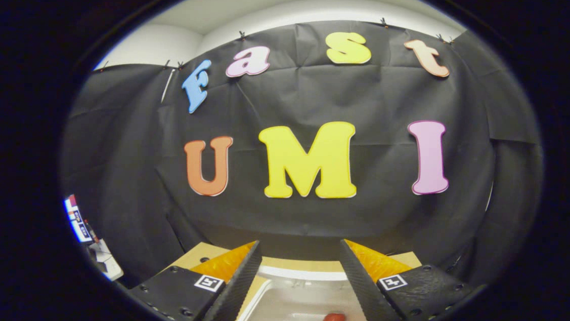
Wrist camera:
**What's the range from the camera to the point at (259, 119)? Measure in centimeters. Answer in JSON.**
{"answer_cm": 62.3}

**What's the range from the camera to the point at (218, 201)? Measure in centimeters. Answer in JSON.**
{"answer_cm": 68.1}

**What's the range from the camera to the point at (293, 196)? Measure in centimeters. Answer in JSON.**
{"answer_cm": 58.9}

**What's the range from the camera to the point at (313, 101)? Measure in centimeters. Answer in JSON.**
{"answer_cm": 55.7}

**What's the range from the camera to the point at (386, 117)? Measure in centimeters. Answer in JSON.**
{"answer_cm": 46.9}

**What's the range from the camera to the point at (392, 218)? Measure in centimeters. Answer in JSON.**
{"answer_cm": 45.1}

